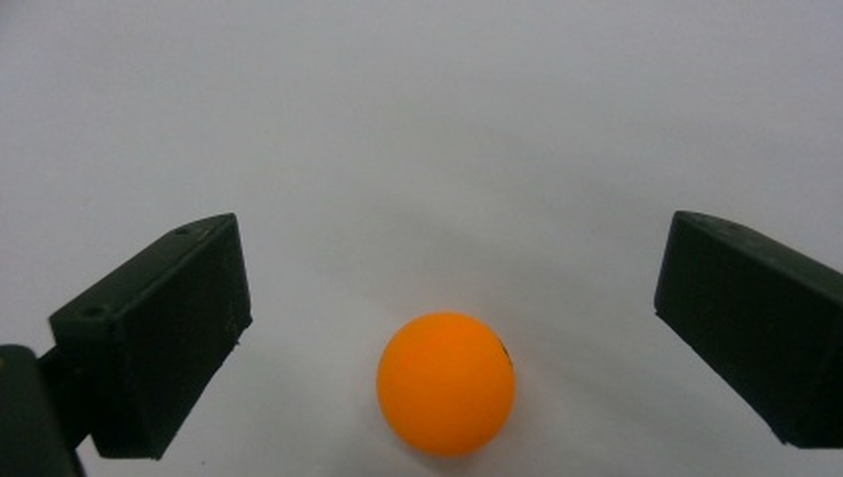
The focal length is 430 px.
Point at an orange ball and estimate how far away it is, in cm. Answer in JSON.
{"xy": [446, 374], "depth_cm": 11.6}
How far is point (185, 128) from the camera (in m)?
0.215
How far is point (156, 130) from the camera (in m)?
0.217
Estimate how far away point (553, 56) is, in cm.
19.7
